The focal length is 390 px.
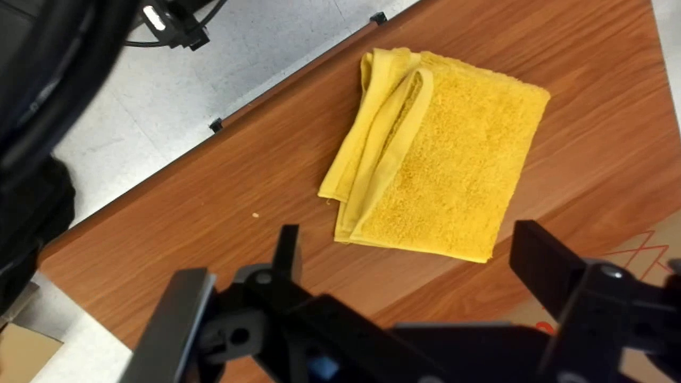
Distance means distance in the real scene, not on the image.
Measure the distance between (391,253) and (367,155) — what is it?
123mm

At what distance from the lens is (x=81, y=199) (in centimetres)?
112.1

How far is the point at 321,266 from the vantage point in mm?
415

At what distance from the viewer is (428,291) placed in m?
0.451

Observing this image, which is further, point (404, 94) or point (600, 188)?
point (600, 188)

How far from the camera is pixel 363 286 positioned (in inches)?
17.08

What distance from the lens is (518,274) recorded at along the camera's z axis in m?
0.158

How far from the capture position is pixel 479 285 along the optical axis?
46.2cm

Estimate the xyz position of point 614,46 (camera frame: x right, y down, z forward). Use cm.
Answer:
(26.0, -14.0, 37.4)

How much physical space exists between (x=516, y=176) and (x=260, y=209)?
0.256 metres

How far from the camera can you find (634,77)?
390 mm

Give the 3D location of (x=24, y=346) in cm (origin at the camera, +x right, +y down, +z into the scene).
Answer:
(-89.0, 42.9, 109.7)

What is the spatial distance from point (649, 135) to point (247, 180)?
42.4cm

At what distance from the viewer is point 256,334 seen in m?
0.114

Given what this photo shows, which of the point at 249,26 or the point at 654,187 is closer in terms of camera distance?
the point at 654,187

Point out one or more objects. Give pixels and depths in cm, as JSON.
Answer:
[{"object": "yellow towel", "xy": [452, 165], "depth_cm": 37.3}]

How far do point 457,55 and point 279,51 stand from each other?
31.44 inches

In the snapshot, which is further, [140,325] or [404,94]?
[140,325]
